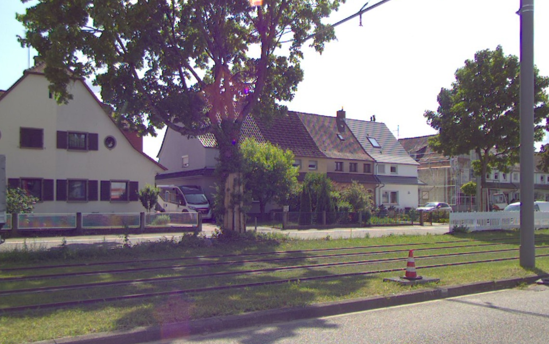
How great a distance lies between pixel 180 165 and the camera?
40.4 m

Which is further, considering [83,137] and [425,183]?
[425,183]

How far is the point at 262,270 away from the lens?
409 inches

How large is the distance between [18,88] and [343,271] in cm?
2297

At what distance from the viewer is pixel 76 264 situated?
1055 cm

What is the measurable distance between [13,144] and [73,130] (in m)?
3.61

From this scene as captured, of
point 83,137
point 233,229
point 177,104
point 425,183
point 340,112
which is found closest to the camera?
point 177,104

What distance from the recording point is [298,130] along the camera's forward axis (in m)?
46.3

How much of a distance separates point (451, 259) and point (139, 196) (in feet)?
65.3

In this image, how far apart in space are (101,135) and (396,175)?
32.1m

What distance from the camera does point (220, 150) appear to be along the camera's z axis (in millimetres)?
18018

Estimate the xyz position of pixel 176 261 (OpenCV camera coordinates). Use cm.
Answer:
(-235, 207, 1115)

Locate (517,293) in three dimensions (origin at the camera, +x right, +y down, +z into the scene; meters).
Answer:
(4.07, 1.98, 8.49)

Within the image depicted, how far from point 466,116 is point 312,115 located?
24165mm

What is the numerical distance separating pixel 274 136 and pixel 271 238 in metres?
27.2

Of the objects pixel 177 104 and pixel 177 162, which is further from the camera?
pixel 177 162

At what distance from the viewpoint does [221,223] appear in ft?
58.2

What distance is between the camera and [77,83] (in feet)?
90.3

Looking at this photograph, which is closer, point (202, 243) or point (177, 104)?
point (202, 243)

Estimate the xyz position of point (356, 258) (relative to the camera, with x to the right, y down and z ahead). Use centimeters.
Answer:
(210, 218, 1262)

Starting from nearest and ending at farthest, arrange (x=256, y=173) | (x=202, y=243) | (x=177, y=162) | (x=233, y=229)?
(x=202, y=243) → (x=233, y=229) → (x=256, y=173) → (x=177, y=162)

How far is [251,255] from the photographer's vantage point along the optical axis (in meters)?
12.6

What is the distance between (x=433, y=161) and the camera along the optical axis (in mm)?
55227
